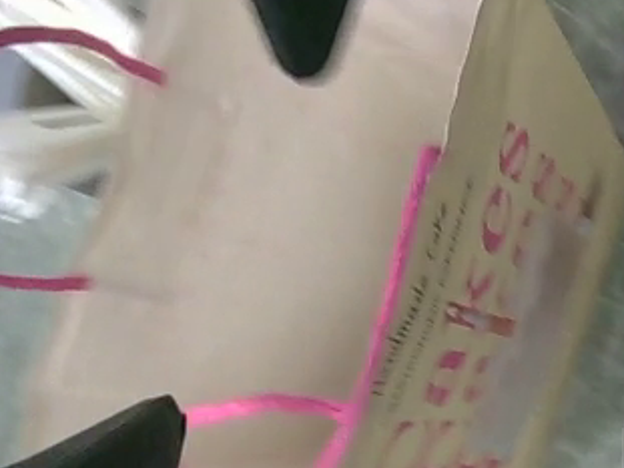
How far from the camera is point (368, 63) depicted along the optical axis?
0.964ft

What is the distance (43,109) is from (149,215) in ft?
0.75

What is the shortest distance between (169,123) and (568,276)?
7.66 inches

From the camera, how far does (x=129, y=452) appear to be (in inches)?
5.05

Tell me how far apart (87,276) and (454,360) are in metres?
0.13

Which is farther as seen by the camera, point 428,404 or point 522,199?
point 522,199

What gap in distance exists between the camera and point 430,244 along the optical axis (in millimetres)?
213

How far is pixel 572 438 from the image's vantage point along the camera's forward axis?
16.76 inches

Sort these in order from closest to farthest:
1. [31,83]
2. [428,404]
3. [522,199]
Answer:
[428,404], [522,199], [31,83]

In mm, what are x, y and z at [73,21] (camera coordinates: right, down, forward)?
(-124, -111, 453)

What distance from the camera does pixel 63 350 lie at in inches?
11.20

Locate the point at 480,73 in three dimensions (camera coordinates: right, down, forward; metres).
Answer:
(0.047, -0.044, 0.219)

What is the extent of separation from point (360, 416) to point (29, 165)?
0.26m

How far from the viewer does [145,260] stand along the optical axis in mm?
298

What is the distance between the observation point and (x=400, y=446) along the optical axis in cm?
24.1

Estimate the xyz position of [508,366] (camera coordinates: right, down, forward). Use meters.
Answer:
(0.082, 0.055, 0.320)

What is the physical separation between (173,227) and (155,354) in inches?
1.90

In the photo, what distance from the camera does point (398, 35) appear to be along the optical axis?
281 mm

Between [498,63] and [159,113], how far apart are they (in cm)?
12.2

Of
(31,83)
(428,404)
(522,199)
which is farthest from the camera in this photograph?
(31,83)

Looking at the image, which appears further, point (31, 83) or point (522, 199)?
point (31, 83)

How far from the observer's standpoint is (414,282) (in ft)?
0.69
